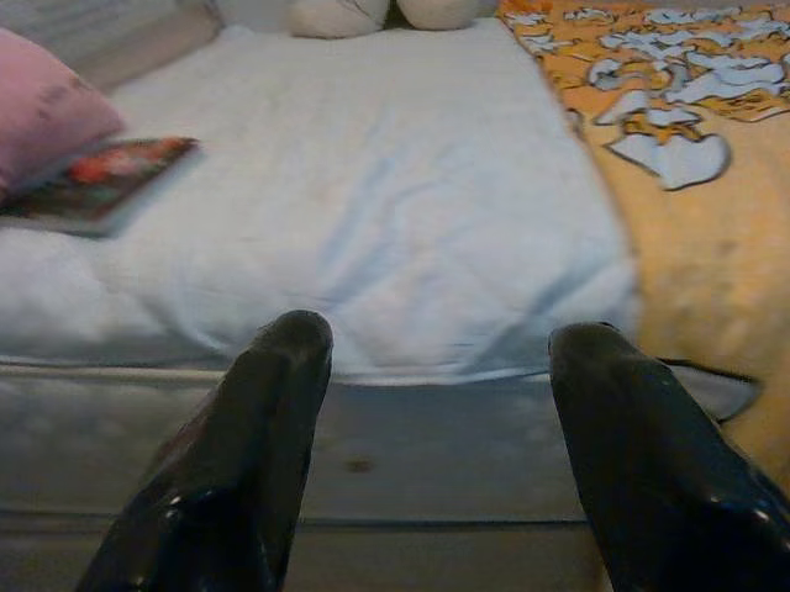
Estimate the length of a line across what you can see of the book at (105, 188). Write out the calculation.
Real span: about 21.3 cm
Endpoints: (36, 228), (192, 138)
Apparent span = sqrt((192 - 36)^2 + (228 - 138)^2) = 180 px
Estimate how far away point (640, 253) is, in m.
0.425
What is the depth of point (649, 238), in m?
0.432
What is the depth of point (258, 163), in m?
0.597
